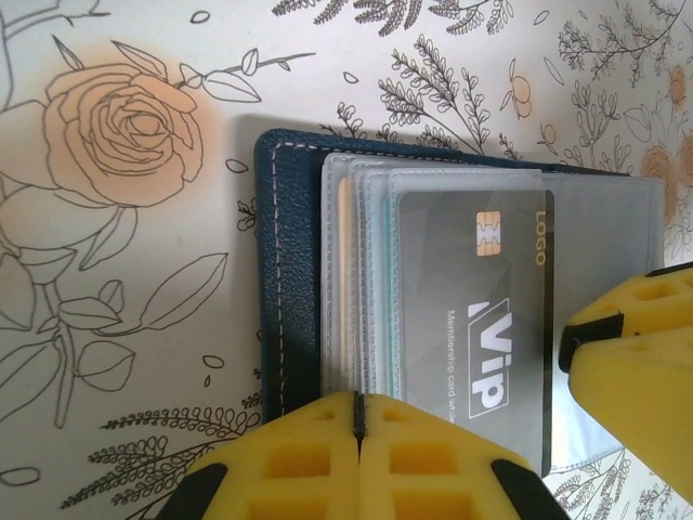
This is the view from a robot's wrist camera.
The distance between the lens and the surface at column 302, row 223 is 8.8 centimetres.
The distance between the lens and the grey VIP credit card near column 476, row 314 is 10.6 centimetres.
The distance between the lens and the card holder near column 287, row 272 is 8.7 centimetres.
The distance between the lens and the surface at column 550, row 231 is 12.0 centimetres.
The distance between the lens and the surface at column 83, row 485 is 7.3 centimetres.
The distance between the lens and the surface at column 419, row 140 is 11.5 centimetres.
